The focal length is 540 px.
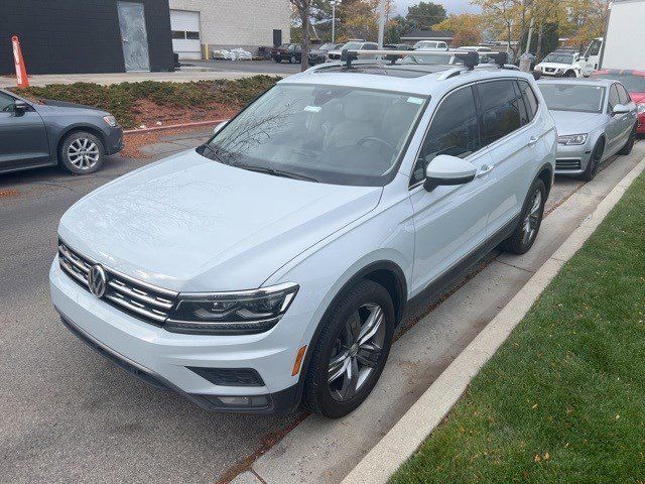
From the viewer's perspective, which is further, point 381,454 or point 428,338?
point 428,338

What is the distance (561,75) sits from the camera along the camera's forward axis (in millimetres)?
28859

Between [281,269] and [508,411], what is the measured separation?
5.25 ft

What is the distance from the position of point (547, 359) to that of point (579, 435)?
0.72 metres

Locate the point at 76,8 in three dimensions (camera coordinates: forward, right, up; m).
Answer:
(19.98, -9.19, 8.70)

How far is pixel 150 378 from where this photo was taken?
2623mm

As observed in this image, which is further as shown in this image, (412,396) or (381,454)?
(412,396)

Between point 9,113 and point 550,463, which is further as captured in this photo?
point 9,113

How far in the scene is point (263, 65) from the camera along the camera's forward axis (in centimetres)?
3944

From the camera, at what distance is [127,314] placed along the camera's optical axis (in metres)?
2.69

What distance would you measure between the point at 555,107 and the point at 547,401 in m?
8.03

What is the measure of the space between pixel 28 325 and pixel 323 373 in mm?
2608

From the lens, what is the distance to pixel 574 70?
2894 cm

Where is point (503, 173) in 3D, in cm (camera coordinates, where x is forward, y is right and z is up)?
(454, 153, 58)

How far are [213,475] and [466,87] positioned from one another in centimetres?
326

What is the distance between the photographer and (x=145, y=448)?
9.55 feet

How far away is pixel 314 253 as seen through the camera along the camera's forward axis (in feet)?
8.68

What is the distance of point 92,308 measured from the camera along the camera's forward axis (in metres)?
2.81

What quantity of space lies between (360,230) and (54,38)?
829 inches

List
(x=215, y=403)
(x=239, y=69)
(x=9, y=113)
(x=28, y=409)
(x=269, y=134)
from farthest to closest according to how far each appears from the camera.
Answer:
(x=239, y=69), (x=9, y=113), (x=269, y=134), (x=28, y=409), (x=215, y=403)

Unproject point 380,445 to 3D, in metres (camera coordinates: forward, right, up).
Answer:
(2.84, 0.31, -1.08)

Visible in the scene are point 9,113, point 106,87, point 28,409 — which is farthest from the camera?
point 106,87

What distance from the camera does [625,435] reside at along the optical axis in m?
2.87
